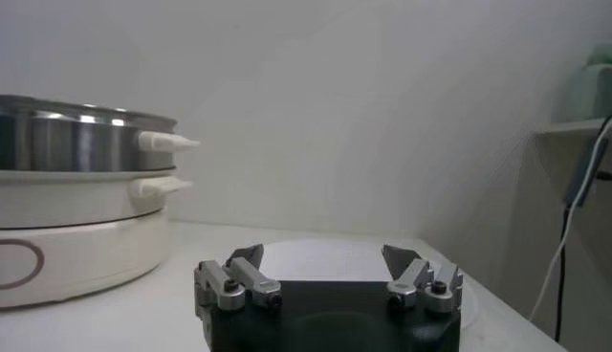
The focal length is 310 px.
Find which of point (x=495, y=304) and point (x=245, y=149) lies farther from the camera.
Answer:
point (x=245, y=149)
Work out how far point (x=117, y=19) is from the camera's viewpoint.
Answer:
approximately 71.7 centimetres
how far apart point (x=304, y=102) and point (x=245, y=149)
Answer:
approximately 17.9 centimetres
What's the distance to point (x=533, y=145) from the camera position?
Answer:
approximately 75.9 centimetres
